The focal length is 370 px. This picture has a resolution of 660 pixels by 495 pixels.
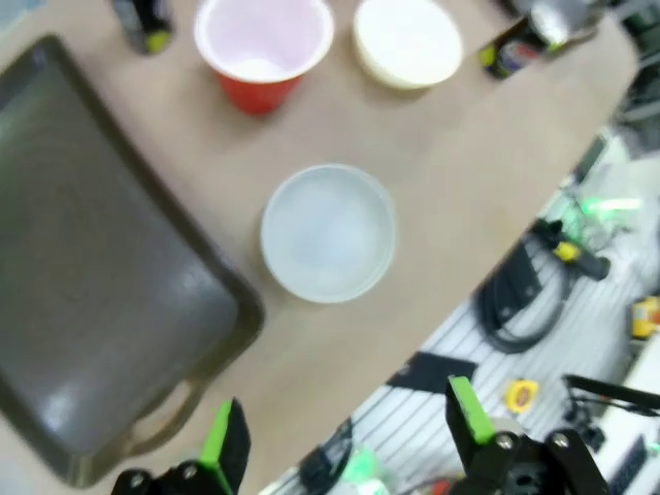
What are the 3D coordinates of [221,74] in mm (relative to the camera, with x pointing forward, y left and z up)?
(253, 82, 135)

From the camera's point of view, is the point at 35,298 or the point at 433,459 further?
the point at 433,459

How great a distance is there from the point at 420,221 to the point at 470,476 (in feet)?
1.03

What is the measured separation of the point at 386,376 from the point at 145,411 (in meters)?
0.24

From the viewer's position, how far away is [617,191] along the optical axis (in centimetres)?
57.3

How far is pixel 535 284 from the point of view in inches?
22.47

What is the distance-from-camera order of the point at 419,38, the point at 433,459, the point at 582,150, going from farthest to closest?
the point at 433,459 > the point at 582,150 > the point at 419,38

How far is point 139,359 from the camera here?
0.30 m

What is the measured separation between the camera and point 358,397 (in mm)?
353

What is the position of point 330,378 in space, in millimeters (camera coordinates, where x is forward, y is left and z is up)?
(347, -1, -121)

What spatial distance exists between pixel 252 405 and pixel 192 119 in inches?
10.79

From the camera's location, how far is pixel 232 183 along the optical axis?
32.7cm

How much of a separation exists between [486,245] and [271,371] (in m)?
0.26

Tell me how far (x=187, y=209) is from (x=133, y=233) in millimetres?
54

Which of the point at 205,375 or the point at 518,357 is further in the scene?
the point at 518,357

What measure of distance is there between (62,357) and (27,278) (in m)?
0.08

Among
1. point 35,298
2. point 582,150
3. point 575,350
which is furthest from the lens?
point 575,350

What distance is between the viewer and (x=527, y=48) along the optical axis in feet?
1.05

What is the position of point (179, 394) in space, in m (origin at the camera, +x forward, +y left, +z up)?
(0.309, 0.138, -0.130)

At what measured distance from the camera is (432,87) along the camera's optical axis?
1.243 feet

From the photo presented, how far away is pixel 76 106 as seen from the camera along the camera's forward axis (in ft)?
0.94

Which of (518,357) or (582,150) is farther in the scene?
(518,357)

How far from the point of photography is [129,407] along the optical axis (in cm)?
29.5
